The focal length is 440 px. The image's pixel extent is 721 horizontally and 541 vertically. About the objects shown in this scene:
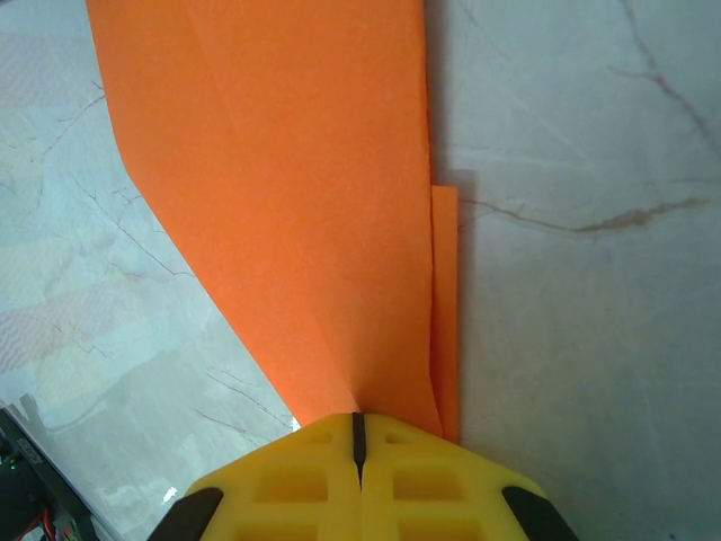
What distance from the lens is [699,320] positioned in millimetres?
51

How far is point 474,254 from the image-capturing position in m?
0.07

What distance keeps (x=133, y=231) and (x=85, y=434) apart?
7.25 inches

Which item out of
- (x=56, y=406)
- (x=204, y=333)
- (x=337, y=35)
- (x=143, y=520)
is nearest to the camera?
(x=337, y=35)

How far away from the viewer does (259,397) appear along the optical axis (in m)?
0.12

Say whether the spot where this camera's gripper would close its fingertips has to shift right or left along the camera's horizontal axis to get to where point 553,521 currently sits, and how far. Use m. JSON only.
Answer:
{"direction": "right", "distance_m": 0.023}

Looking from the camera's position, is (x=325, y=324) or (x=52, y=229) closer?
(x=325, y=324)

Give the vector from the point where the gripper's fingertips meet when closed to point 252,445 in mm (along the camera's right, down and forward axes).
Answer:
(-31, 16, 36)

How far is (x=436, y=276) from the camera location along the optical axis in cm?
7.0

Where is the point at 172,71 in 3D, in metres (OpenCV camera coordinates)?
(-0.038, -0.042, 0.092)

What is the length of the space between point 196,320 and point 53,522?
0.37 m

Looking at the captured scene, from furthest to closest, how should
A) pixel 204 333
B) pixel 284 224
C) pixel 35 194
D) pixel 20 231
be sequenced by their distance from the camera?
pixel 20 231
pixel 35 194
pixel 204 333
pixel 284 224

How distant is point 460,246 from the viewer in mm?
67

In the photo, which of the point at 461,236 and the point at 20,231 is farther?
the point at 20,231

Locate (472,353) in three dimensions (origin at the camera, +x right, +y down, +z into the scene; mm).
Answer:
(19, 13, 72)

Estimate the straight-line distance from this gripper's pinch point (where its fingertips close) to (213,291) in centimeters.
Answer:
5.2

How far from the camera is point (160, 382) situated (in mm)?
158

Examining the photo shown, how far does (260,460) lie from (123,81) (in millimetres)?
92

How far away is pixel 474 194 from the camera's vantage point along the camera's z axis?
6.3 cm

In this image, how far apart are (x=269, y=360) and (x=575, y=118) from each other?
81 millimetres

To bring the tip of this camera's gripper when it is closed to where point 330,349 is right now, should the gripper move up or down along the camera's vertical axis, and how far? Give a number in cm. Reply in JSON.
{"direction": "up", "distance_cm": 1.9}

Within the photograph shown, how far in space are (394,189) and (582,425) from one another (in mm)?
44

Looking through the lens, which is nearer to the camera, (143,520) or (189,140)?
(189,140)

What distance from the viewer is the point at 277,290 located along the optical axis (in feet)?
0.31

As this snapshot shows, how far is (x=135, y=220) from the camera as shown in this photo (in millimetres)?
130

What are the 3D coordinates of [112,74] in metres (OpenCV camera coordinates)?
(-0.059, -0.048, 0.107)
